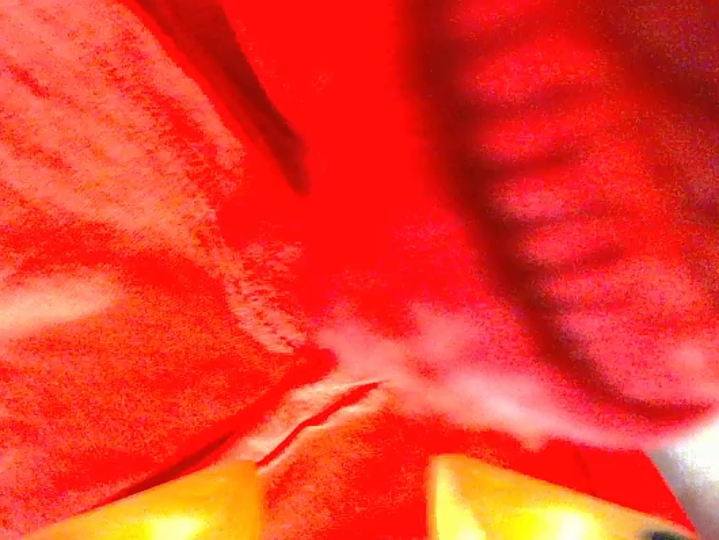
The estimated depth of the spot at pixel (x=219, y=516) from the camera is 6.9 centimeters.
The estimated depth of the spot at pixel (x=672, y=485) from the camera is 10.9 centimeters.
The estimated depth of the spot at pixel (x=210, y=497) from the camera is 7.4 centimeters.
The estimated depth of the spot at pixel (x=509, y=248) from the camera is 9.8 centimeters.
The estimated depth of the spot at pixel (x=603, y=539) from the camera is 6.5 centimeters.
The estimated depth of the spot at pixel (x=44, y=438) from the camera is 15.5 centimeters.
